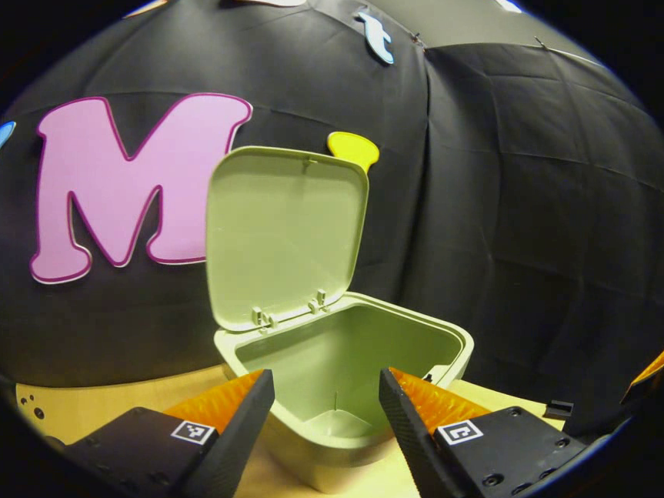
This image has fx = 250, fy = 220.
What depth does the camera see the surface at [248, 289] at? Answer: 22.5 cm.
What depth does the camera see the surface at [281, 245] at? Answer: 24.0 cm.
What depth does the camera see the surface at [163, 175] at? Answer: 26.9 cm.
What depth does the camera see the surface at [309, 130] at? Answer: 41.8 cm.
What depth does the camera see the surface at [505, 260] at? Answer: 58.1 cm.
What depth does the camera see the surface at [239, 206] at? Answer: 20.0 cm.
